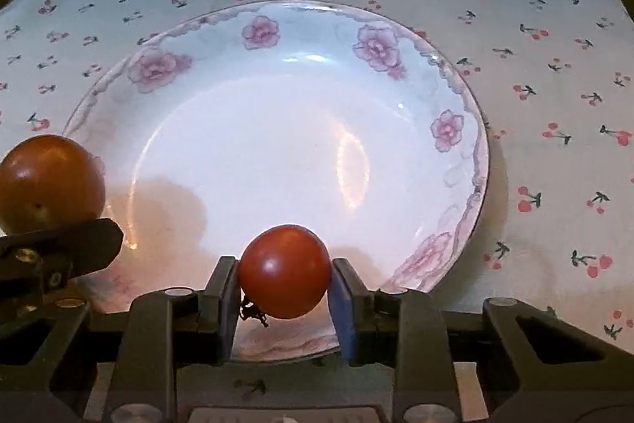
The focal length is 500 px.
The location of the cherry-print cloth at pixel 586,77: how do I move the smaller red tomato at pixel 284,270 there, using the camera's left/right, up/down and forward/back? Use cm.
right 16.9, then up 7.2, then forward 11.5
Is the smaller red tomato at pixel 284,270 narrow enough to go between the gripper's fingers at their full opening of 1 cm?
No
